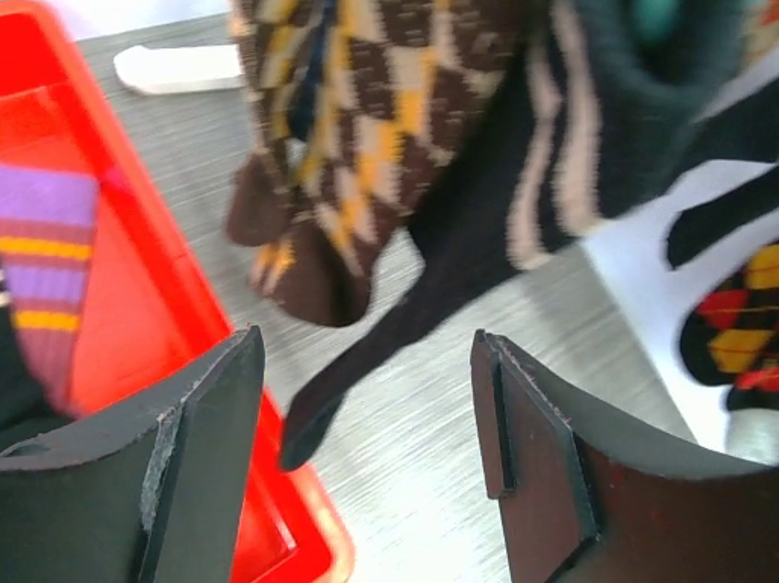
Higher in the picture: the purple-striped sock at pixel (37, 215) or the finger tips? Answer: the purple-striped sock at pixel (37, 215)
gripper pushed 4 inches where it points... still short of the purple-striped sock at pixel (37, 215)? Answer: yes
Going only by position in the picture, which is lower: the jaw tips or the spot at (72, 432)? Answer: the spot at (72, 432)
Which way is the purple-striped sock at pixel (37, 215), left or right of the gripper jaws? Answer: left
